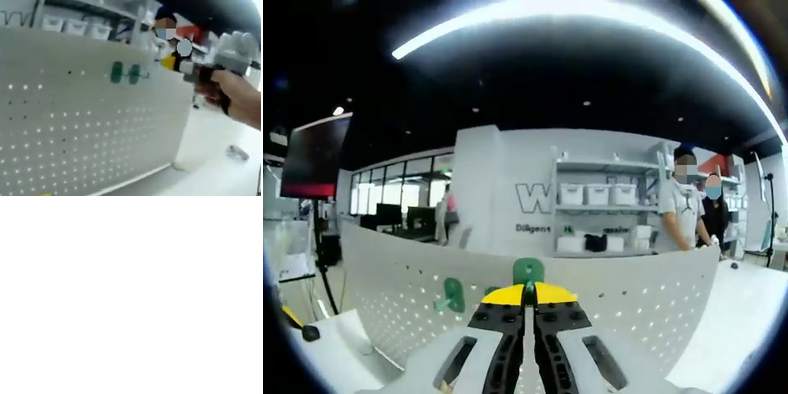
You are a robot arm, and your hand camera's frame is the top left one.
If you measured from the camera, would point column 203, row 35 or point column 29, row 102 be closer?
Point column 29, row 102 is closer.
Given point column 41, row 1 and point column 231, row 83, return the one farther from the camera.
Point column 41, row 1 lies farther out.
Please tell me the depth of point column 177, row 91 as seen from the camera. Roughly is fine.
It's roughly 0.53 m from the lens.
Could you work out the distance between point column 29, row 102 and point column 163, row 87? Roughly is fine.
Roughly 0.34 m in a straight line.
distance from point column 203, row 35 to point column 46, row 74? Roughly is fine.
That's roughly 5.05 m.
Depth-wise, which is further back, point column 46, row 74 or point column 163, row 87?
Point column 163, row 87 is more distant.
